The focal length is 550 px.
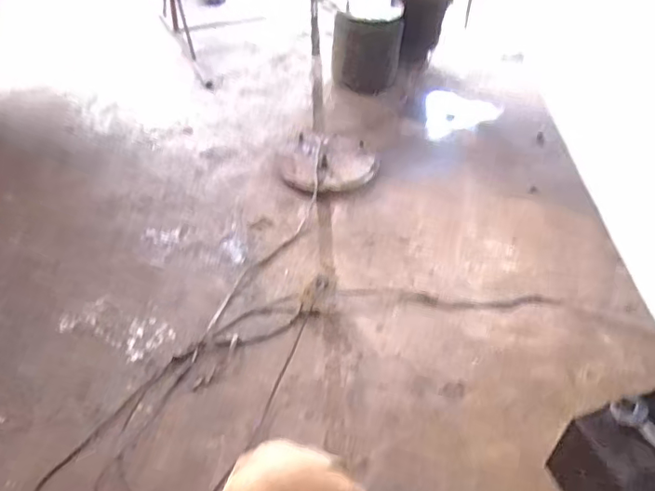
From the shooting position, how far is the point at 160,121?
5.412 feet

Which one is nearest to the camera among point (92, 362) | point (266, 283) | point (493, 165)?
point (92, 362)

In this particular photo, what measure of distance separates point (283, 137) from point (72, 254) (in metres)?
0.656

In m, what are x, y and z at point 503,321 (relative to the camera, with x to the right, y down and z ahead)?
(0.365, 0.157, 1.109)

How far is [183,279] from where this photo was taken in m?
1.177

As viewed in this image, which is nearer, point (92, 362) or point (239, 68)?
point (92, 362)

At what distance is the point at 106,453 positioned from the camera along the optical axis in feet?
2.885

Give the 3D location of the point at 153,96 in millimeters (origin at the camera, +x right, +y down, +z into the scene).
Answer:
(-547, -472, 1758)

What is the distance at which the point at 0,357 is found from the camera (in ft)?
3.339

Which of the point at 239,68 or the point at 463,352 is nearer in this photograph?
the point at 463,352

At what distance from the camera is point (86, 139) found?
1527 millimetres

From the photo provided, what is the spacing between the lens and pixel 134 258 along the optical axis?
121.5cm

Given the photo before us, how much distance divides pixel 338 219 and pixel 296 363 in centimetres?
43.3

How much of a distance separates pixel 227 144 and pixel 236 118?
0.453 ft

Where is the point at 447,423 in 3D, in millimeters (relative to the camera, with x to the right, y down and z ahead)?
(212, 313, 944)

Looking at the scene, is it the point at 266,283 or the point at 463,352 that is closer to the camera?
the point at 463,352

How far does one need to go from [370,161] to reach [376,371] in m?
0.657

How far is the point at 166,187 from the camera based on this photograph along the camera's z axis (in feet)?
4.646

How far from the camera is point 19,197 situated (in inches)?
52.54

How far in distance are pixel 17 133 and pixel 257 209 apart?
2.114 feet

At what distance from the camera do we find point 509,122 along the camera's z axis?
1734 millimetres

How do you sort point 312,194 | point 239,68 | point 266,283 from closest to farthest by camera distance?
point 266,283
point 312,194
point 239,68

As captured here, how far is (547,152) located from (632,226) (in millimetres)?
897
